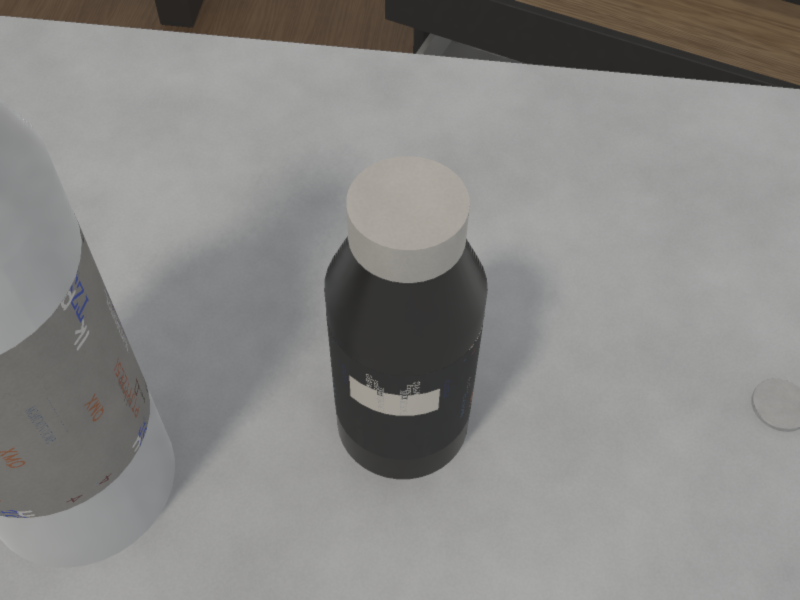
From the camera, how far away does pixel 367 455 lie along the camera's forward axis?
300 mm

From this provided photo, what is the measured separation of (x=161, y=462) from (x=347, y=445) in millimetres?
59

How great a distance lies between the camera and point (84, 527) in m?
0.271

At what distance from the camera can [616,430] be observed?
319mm

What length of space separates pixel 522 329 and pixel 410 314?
0.113 meters

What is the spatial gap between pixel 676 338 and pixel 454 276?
0.135 metres

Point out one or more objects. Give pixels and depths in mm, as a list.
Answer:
- coin (777, 404): 323 mm

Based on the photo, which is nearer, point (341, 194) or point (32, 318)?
point (32, 318)

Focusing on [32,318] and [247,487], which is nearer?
[32,318]

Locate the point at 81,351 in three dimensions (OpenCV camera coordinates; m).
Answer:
(-0.075, 0.012, 0.222)

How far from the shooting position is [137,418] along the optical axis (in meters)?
0.264

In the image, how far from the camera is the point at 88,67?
42.0 cm

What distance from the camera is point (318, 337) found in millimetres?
339

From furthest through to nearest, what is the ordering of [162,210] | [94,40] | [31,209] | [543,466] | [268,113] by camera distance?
[94,40] → [268,113] → [162,210] → [543,466] → [31,209]

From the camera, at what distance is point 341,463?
0.311m

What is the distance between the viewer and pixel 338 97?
1.345ft

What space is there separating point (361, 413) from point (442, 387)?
0.096ft

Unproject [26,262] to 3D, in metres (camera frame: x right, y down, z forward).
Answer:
(-0.075, -0.008, 0.190)
